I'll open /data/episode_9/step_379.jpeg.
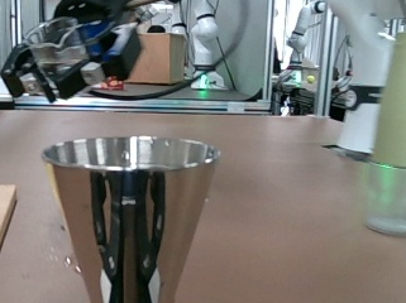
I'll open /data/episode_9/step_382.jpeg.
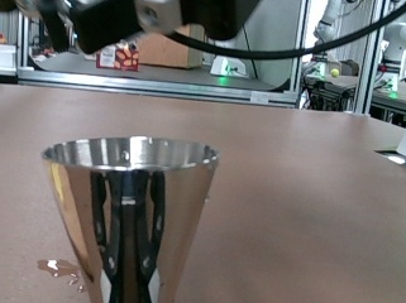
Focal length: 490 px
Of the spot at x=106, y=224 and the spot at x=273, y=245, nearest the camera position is the spot at x=106, y=224.
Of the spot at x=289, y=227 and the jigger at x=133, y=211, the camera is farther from the spot at x=289, y=227.
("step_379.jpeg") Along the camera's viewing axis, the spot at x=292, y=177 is 0.861 m out.
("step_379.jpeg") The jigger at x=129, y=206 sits 0.107 m from the camera.
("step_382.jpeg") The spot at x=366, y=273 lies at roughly 0.419 m from the camera.
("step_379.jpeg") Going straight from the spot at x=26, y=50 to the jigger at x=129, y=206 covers 0.433 m.
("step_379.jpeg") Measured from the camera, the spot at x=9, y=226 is 0.544 m away.
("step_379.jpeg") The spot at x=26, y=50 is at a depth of 0.490 m.
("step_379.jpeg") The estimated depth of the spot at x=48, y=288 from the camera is 0.408 m.
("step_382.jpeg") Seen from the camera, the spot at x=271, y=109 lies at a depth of 1.492 m.
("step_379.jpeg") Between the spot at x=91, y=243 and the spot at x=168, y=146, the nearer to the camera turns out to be the spot at x=91, y=243.
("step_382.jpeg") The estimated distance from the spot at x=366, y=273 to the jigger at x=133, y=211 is 0.357 m.
